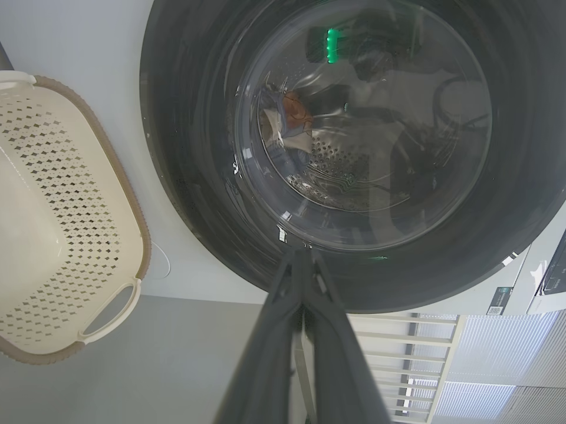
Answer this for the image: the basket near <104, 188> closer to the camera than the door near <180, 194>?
No
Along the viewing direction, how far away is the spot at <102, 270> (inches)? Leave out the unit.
18.0
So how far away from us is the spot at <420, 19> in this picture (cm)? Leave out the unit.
25.0
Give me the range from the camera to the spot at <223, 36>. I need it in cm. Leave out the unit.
27.2
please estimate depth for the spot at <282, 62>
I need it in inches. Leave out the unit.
12.4
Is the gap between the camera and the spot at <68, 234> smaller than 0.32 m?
No
